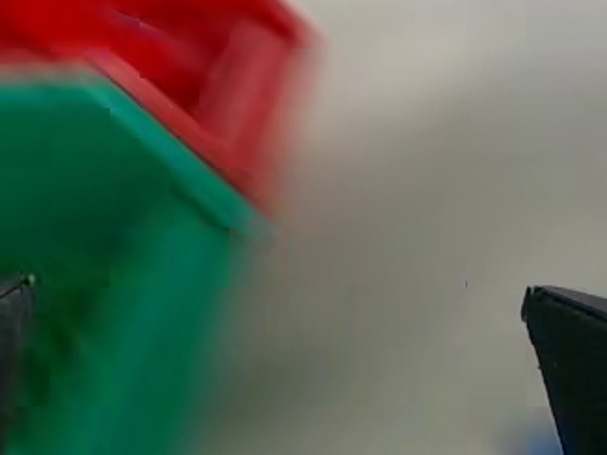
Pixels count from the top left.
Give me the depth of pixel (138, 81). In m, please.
Roughly 0.224 meters from the viewpoint.
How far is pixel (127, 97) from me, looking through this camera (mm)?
The depth is 213 millimeters.
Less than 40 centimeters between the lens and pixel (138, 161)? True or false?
true
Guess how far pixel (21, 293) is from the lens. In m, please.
The depth is 0.093 meters.
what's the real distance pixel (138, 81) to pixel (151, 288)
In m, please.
Roughly 0.071 meters.
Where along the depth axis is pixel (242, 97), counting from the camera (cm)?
It's about 25.9 centimeters away.
